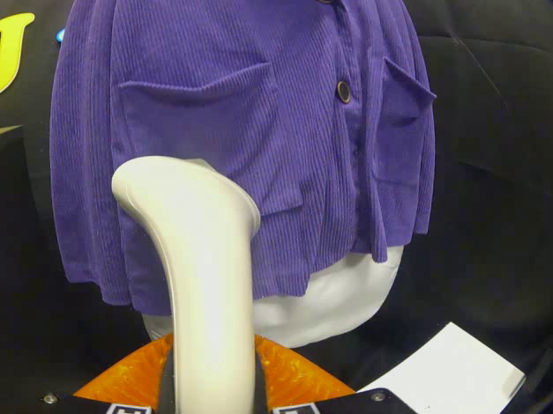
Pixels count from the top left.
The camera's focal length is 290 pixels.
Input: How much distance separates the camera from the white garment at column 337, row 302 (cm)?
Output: Around 31.2 centimeters
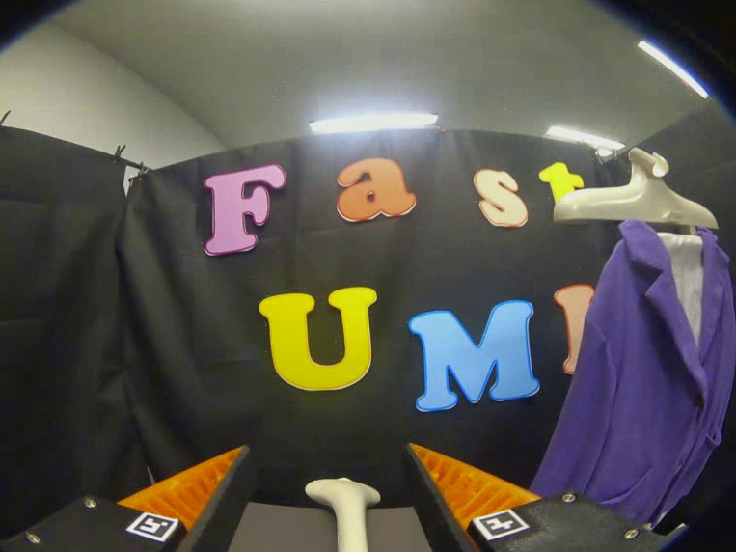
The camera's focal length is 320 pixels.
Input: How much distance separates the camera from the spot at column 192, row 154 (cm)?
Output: Around 173.7 centimeters
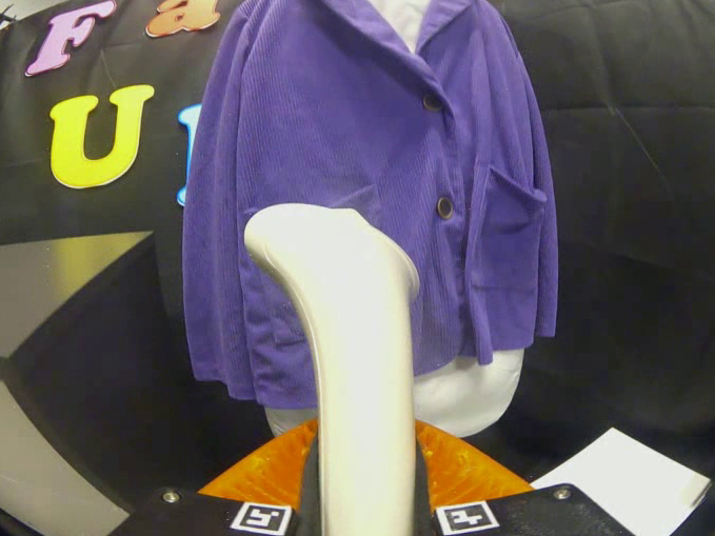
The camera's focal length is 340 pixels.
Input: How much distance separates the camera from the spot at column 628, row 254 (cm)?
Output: Around 56.5 centimeters
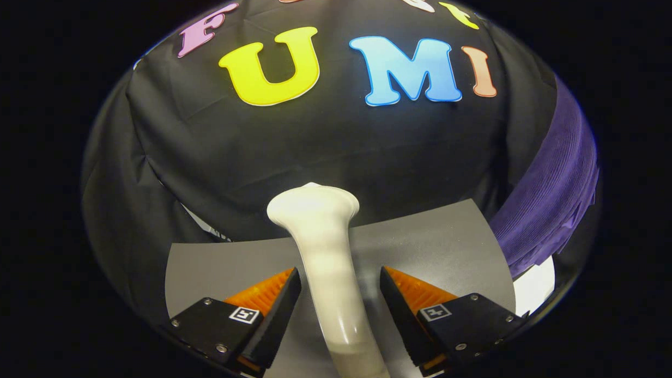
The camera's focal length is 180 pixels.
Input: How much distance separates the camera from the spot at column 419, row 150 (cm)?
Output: Around 60.3 centimeters
